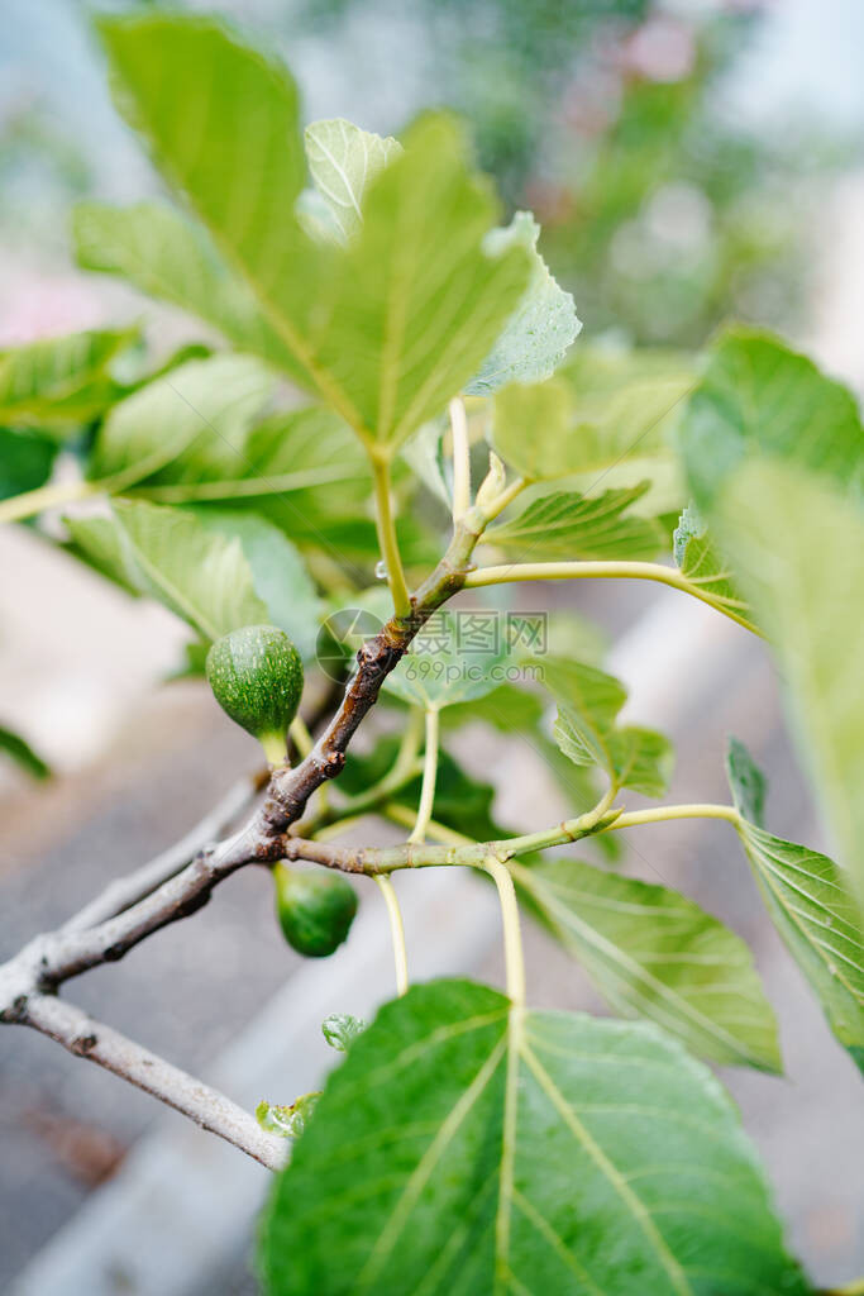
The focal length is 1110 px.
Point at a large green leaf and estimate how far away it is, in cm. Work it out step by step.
Location: (304, 285)
Edges: (120, 20), (471, 375)
Size in the image = sqrt((471 - 120)^2 + (375 - 20)^2) = 499 px
Real size ≈ 7.9 cm
Depth = focal length * real size / size in the image = 1110 * 7.9 / 499 = 17.6 cm
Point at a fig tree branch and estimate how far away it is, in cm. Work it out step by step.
Location: (153, 1077)
Edges: (29, 1000), (285, 1157)
Size in the image = sqrt((285 - 29)^2 + (1157 - 1000)^2) = 300 px
Real size ≈ 7.0 cm
Depth = focal length * real size / size in the image = 1110 * 7.0 / 300 = 25.9 cm
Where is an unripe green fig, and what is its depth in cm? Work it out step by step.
Location: (258, 684)
Edges: (242, 628), (280, 760)
Size in the image = sqrt((280 - 242)^2 + (760 - 628)^2) = 137 px
Real size ≈ 3.3 cm
Depth = focal length * real size / size in the image = 1110 * 3.3 / 137 = 26.7 cm
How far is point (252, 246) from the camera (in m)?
0.18
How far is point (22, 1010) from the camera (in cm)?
27.7
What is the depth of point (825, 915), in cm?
25.3
